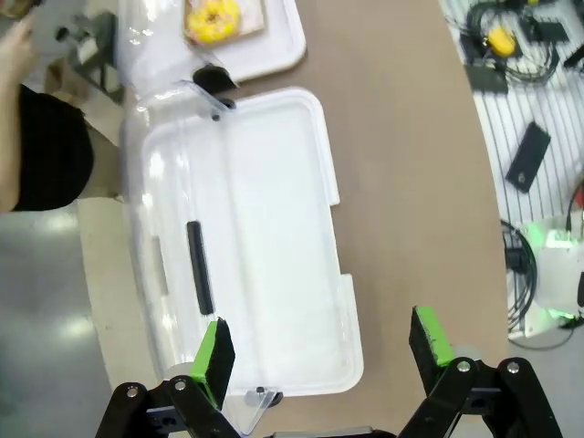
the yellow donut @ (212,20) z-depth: 47.7 cm
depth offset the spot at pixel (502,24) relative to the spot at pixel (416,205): 8.2 cm
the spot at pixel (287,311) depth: 48.6 cm
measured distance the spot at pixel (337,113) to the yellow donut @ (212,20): 27.1 cm
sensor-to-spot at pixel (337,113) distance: 47.9 cm
